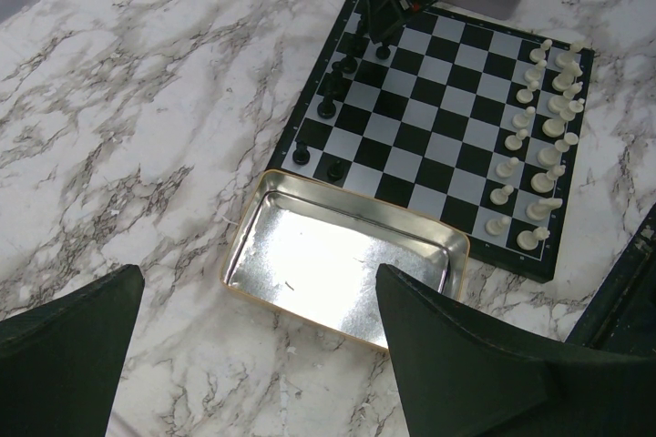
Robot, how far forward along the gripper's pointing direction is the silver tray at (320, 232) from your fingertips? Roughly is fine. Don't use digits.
sixteen centimetres
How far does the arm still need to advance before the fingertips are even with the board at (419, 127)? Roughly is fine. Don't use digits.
twenty-five centimetres
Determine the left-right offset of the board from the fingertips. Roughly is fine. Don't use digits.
right sixteen centimetres
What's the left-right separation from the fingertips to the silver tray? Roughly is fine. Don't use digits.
right five centimetres
